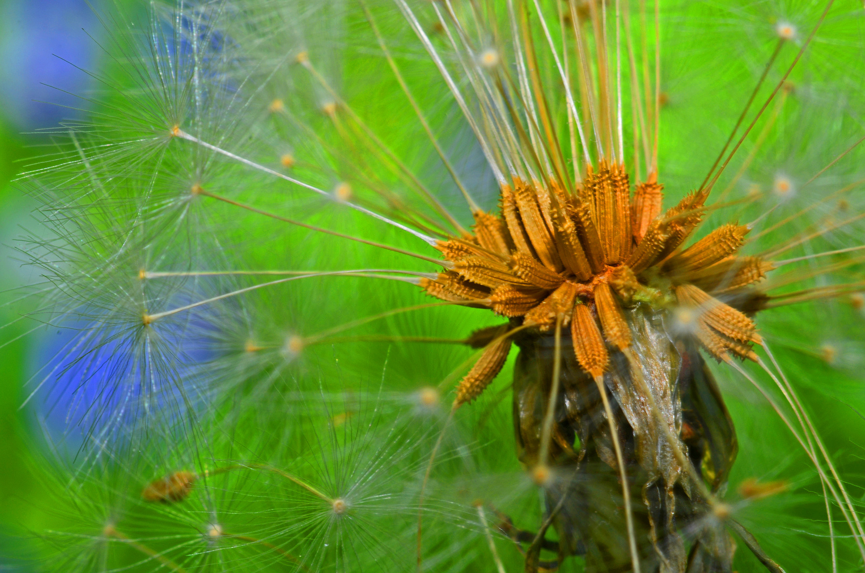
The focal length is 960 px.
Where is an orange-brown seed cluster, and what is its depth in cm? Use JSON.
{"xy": [595, 267], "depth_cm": 3.4}
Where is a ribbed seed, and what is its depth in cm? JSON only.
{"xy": [604, 210], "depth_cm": 3.4}
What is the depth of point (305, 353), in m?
0.04
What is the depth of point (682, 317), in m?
0.03
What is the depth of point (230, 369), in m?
0.04
